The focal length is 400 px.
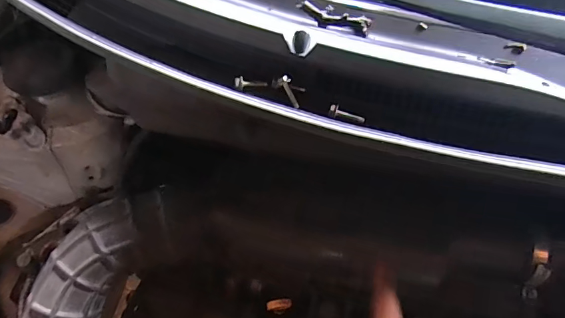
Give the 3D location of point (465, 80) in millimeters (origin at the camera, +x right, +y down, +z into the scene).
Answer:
(161, -69, 365)

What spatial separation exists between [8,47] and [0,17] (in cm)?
6.1

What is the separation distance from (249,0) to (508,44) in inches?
9.23

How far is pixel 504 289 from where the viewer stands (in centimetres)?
40.7

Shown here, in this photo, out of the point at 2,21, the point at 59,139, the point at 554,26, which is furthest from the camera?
the point at 2,21

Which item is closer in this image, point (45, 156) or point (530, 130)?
point (530, 130)

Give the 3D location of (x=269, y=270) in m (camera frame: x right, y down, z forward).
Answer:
(-0.014, 0.117, 0.419)

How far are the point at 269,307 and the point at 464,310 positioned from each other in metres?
0.197

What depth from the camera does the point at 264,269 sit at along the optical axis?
16.48 inches

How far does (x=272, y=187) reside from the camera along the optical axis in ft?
1.344

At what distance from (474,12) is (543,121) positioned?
112mm

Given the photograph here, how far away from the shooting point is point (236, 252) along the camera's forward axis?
411mm

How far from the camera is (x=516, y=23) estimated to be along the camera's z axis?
33.9 cm

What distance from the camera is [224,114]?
392 mm

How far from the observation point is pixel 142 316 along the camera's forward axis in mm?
417

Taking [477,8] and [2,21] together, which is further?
[2,21]

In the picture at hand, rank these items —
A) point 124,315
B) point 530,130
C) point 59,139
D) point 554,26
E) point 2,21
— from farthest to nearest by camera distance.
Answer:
point 2,21 → point 59,139 → point 124,315 → point 530,130 → point 554,26

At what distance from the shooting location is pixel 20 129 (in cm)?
45.1

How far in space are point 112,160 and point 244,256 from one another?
239 millimetres

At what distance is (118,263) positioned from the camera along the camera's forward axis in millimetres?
364

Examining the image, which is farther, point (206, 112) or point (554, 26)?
point (206, 112)

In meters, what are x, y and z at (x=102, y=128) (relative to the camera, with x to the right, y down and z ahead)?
(-0.226, -0.039, 0.487)

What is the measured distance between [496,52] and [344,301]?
0.275m
